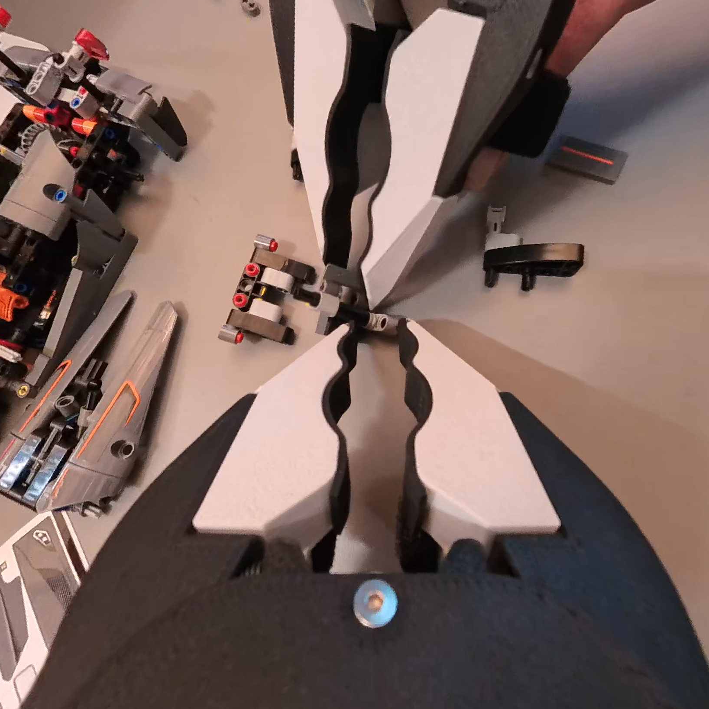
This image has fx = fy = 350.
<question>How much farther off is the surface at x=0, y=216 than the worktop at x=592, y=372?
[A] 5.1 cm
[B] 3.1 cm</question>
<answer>A</answer>
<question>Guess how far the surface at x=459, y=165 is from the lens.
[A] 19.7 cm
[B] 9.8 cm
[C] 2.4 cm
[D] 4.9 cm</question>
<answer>B</answer>
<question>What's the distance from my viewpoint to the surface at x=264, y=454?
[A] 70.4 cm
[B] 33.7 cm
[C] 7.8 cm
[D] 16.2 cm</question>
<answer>C</answer>
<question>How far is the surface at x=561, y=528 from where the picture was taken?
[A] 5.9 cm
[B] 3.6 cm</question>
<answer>A</answer>
